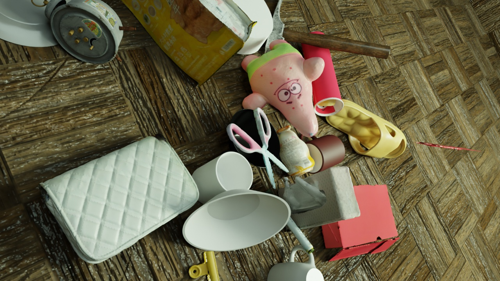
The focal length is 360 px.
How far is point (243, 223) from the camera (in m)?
0.565
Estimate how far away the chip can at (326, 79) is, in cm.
89.5
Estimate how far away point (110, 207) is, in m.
0.495
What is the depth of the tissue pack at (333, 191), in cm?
67.1
